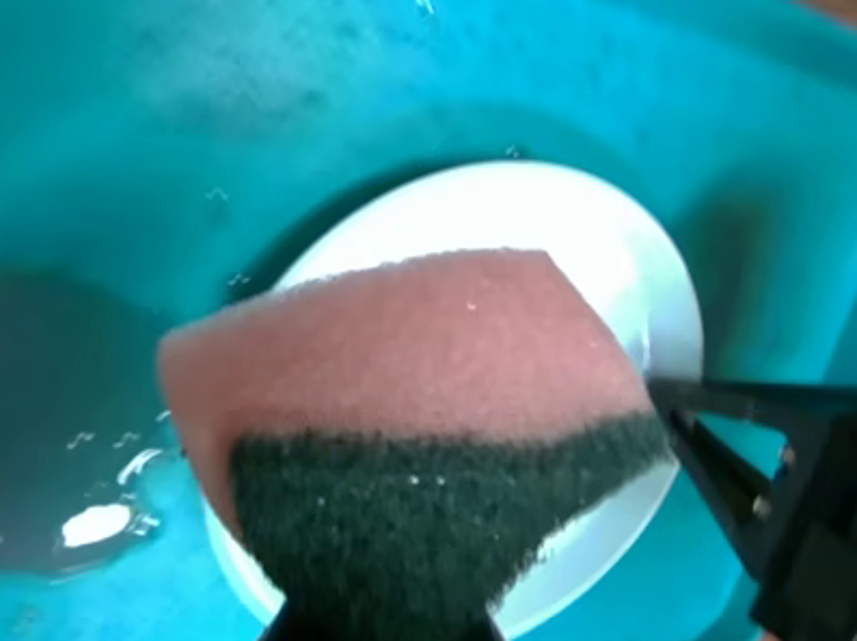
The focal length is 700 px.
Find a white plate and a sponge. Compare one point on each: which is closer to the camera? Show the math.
White plate: at (499, 203), depth ≈ 23.6 cm
Sponge: at (409, 400), depth ≈ 7.6 cm
Compare the depths: 7.6 < 23.6
Answer: sponge
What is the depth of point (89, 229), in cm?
20.1
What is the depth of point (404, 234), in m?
0.228
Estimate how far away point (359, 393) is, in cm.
7.6
